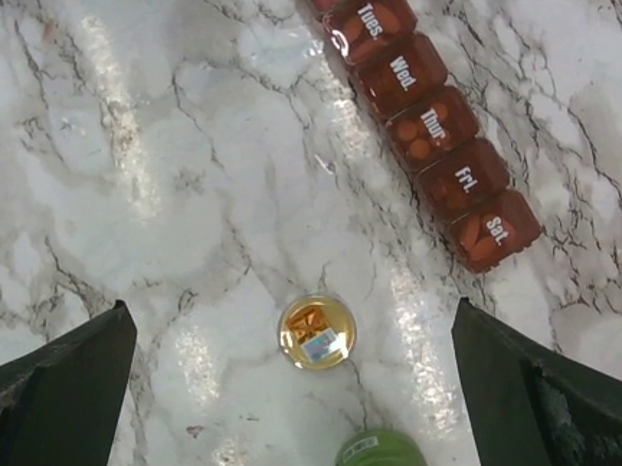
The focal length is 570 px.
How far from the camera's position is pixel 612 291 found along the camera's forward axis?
0.947 ft

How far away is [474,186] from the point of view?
0.873 feet

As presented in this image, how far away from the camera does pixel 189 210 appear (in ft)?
0.96

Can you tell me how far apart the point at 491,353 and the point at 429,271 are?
17.4 cm

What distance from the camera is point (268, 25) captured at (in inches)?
11.41

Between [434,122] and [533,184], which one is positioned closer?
[434,122]

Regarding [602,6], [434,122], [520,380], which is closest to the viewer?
[520,380]

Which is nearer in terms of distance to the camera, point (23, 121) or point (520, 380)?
point (520, 380)

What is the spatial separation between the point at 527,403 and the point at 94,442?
0.295 ft

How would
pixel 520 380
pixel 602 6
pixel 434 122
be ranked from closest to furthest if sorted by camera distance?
1. pixel 520 380
2. pixel 434 122
3. pixel 602 6

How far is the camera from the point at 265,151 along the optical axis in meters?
0.29

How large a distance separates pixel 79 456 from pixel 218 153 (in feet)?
0.65

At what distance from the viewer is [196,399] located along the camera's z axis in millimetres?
294

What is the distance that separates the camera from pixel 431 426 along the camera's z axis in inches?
11.47

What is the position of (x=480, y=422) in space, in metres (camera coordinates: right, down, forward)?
(0.038, 0.043, 0.127)

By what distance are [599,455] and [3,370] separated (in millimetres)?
99

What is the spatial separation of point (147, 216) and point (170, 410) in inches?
4.03

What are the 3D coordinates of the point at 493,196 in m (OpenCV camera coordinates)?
(0.086, -0.017, 0.266)

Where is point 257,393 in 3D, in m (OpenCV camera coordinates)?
(-0.028, 0.084, 0.293)

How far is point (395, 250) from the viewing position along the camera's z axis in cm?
29.0

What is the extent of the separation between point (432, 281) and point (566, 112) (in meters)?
0.11

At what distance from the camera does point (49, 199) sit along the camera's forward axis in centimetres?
29.3
